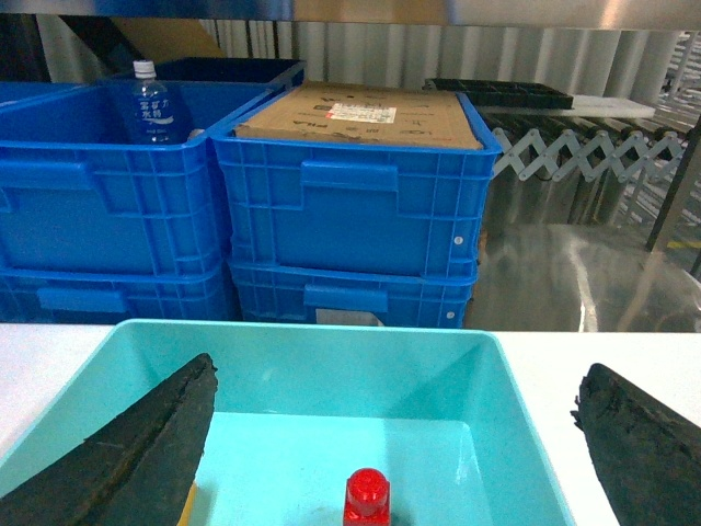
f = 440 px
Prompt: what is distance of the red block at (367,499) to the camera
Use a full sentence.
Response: The camera sees the red block at (367,499) at a depth of 0.275 metres.

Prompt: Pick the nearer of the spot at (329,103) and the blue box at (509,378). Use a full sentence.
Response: The spot at (329,103) and the blue box at (509,378) differ in depth, and the closer of them is the blue box at (509,378).

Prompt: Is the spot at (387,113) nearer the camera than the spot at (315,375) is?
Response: No

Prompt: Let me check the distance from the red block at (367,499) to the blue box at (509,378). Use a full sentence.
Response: From the red block at (367,499) to the blue box at (509,378) it is 0.129 metres.

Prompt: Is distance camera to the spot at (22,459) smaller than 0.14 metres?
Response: No

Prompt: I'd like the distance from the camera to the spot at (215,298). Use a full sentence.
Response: From the viewpoint of this photo, the spot at (215,298) is 0.549 metres away.

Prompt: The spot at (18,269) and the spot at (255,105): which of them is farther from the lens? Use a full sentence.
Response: Checking the spot at (18,269) against the spot at (255,105), the farther from the camera turns out to be the spot at (255,105).

